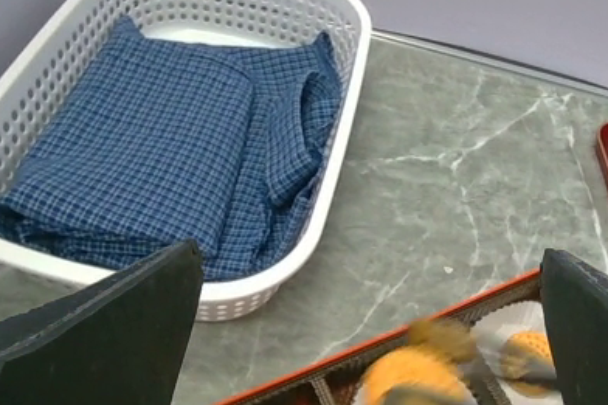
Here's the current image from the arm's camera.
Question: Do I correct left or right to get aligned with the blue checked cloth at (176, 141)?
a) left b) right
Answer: a)

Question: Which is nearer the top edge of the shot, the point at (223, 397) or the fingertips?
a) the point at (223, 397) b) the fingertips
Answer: b)

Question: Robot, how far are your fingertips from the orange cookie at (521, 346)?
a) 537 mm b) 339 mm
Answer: b)

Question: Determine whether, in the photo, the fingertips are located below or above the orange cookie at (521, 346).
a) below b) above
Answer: b)

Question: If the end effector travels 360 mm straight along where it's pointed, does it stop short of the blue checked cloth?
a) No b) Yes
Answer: a)

